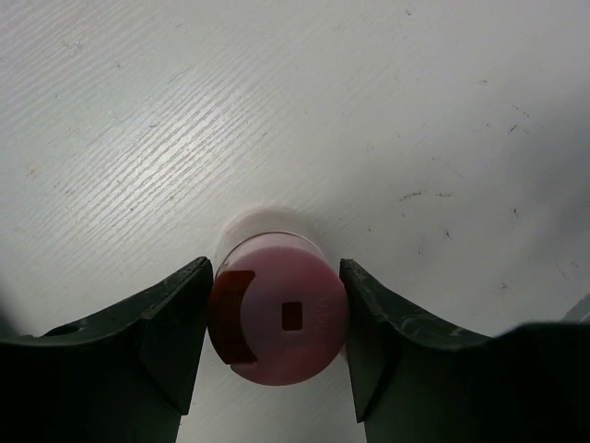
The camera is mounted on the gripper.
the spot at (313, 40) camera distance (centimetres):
21.5
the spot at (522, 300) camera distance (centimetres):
24.8
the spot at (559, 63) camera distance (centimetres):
23.8
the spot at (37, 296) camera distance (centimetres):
20.5
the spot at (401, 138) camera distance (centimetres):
22.7
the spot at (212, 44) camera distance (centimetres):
20.8
